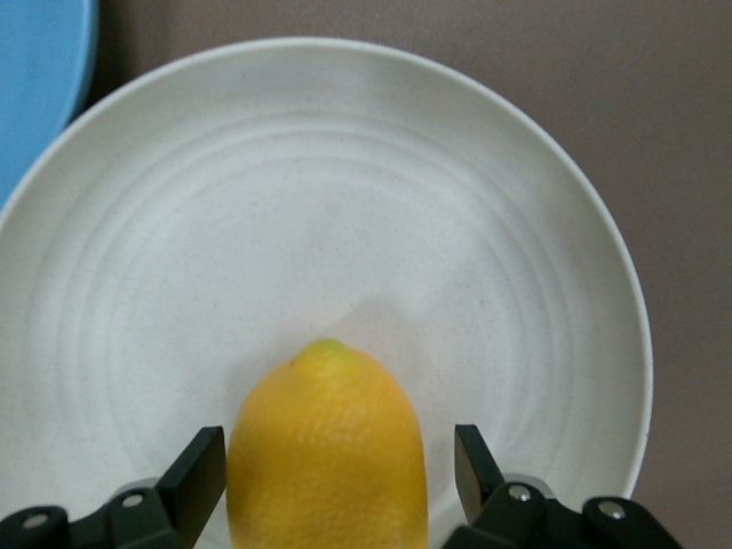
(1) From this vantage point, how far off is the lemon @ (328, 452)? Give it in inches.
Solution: 4.8
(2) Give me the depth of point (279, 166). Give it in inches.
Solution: 6.0
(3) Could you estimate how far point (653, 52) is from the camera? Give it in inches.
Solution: 6.3
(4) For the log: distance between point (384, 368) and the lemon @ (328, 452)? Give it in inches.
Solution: 1.6
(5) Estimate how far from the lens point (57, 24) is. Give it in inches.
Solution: 5.5
